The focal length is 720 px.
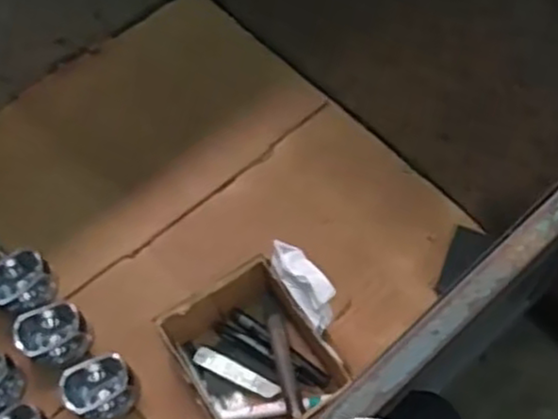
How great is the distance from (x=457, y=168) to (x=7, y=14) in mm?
624

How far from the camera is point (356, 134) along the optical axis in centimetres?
102.9

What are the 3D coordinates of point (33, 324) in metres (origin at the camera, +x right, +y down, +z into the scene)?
(-0.292, 0.140, 0.905)

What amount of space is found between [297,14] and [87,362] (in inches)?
20.70

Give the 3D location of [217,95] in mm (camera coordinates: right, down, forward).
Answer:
(-85, -165, 1084)

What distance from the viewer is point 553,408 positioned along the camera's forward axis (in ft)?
3.501

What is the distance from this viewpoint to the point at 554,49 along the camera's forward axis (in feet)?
2.070

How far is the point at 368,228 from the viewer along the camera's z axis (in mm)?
966

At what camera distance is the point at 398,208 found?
3.182 feet

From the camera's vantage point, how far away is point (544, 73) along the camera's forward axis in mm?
667

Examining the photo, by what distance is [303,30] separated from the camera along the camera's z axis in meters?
1.013

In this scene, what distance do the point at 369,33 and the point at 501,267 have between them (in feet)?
1.739

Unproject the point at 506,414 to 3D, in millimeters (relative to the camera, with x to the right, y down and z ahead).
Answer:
(348, 312, 1053)

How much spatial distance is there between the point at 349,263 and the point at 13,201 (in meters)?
0.462

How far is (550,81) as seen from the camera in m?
0.666

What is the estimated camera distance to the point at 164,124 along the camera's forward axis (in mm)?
1064
